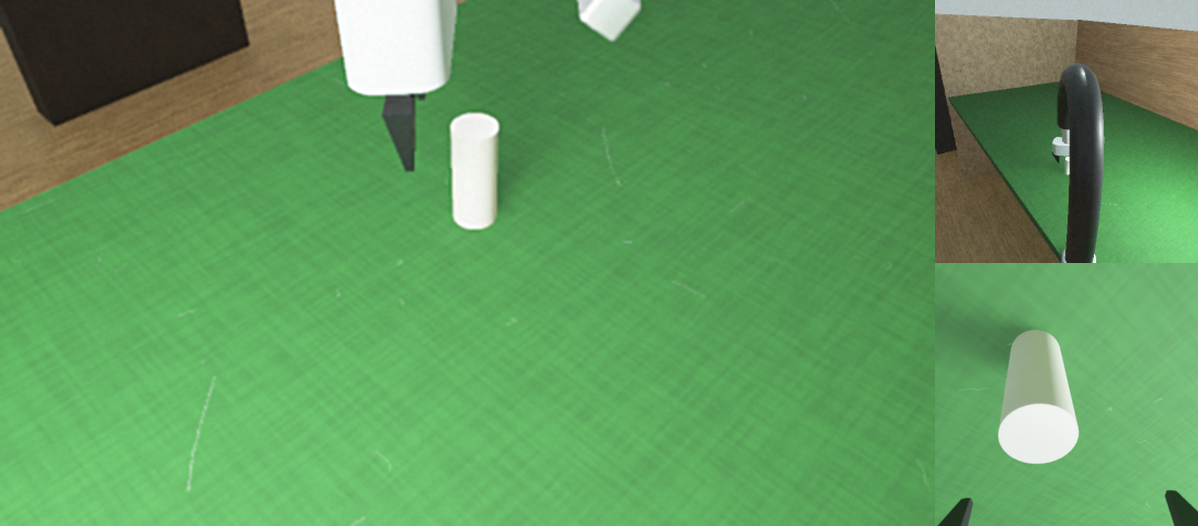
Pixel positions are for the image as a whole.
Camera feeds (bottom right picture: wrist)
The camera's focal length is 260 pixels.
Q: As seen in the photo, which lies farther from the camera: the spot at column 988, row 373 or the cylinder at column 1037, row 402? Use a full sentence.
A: Out of the spot at column 988, row 373 and the cylinder at column 1037, row 402, the one further from the camera is the spot at column 988, row 373.
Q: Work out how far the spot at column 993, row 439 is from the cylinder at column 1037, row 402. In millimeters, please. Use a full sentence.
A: In the real scene, the spot at column 993, row 439 and the cylinder at column 1037, row 402 are separated by 108 mm, point to point.
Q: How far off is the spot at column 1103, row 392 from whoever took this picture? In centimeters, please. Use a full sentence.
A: The distance between the lens and the spot at column 1103, row 392 is 16.8 cm.
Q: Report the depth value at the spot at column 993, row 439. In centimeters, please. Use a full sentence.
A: In camera coordinates, the spot at column 993, row 439 has a depth of 17.9 cm.
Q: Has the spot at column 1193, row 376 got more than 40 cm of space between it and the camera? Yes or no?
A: No
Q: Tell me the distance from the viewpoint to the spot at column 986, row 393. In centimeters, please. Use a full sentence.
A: The estimated depth of the spot at column 986, row 393 from the camera is 15.8 cm.
